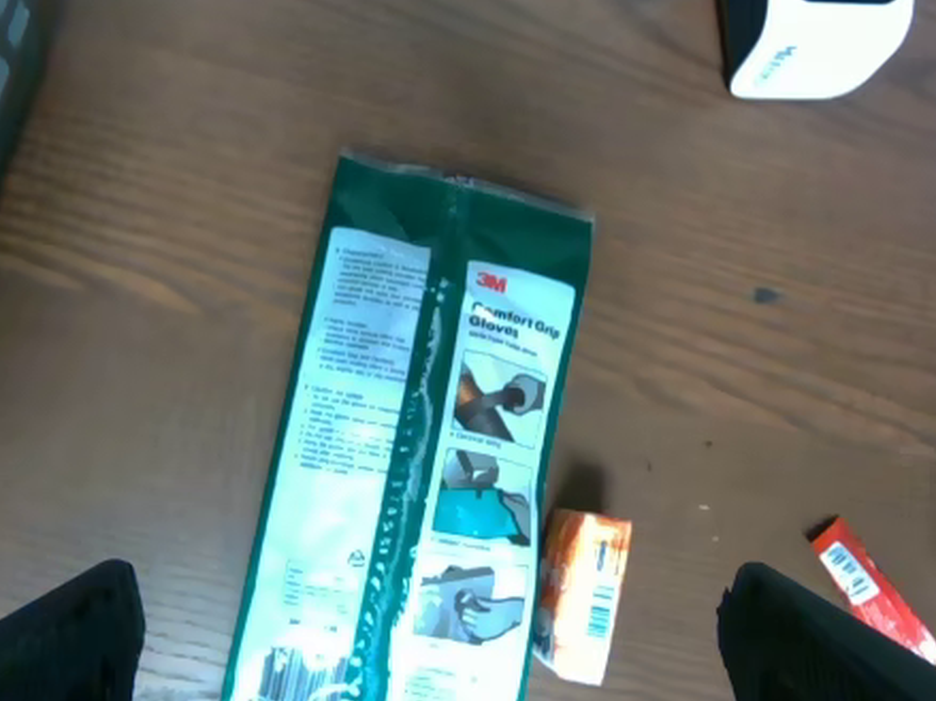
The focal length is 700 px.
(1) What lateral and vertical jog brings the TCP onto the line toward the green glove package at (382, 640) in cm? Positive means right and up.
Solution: -2.0, -17.9
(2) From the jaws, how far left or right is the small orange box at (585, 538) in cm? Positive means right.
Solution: +7.4
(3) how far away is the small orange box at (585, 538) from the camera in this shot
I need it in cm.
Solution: 32.3
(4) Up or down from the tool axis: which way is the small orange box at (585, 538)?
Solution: down
